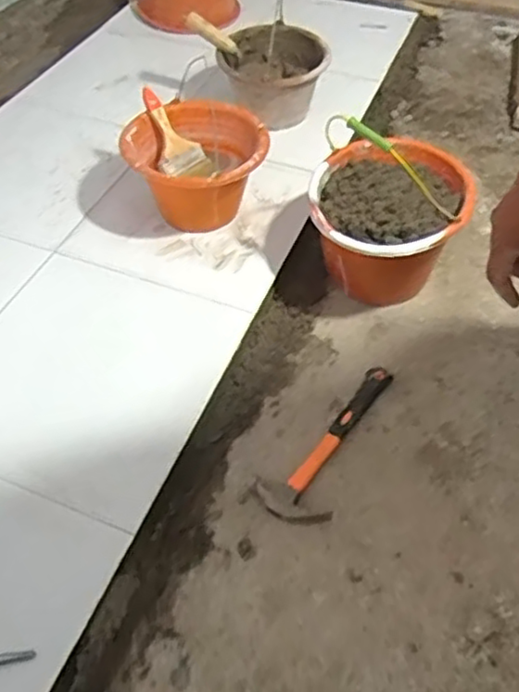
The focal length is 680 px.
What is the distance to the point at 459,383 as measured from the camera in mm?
1092

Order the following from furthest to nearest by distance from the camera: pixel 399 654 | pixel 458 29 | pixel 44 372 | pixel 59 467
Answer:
pixel 458 29 → pixel 44 372 → pixel 59 467 → pixel 399 654

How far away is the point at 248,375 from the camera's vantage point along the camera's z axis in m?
1.101

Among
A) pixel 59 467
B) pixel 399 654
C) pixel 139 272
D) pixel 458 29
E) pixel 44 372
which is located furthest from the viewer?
pixel 458 29

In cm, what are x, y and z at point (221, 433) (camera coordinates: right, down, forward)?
(-5.6, 12.6, 104.5)

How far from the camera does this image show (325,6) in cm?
176.3

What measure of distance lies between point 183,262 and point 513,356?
58.9 centimetres

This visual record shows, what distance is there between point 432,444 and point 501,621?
24.3 centimetres

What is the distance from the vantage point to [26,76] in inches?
66.22

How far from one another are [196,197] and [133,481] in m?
0.515

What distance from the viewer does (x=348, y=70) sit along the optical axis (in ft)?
5.593

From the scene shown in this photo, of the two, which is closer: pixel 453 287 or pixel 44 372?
pixel 44 372

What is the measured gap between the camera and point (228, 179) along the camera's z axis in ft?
3.710

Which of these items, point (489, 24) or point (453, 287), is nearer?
point (453, 287)

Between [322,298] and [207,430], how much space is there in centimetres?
34.2

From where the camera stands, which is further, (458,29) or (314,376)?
(458,29)

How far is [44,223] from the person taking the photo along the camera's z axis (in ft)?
4.248

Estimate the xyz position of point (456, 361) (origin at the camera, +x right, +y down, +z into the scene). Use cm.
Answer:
(32.4, 2.0, 112.6)

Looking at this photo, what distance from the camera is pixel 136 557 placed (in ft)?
2.984

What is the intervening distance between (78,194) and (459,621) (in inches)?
38.97

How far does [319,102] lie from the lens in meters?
1.668

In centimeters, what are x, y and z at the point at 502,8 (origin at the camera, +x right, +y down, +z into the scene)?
(73.2, -101.3, 191.9)

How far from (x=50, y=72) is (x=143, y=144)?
0.643 meters
